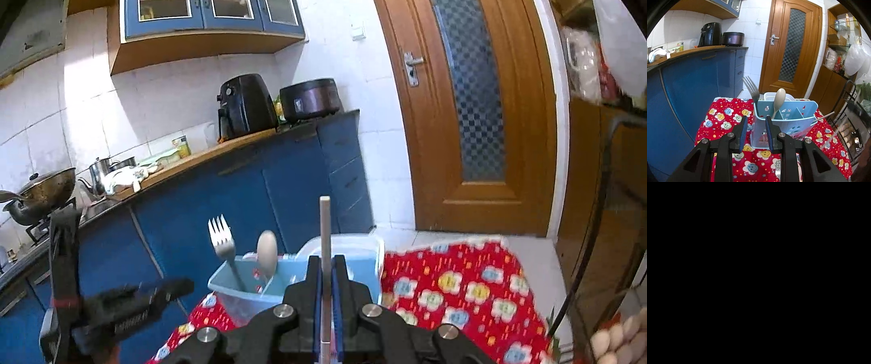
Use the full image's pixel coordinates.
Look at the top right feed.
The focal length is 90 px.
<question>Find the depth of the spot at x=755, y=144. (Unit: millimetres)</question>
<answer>222 millimeters</answer>
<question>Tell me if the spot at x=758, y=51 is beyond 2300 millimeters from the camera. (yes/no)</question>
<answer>No</answer>
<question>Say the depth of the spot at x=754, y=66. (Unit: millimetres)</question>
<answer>1364 millimeters</answer>
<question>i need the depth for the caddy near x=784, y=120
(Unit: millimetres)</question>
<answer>159 millimeters</answer>
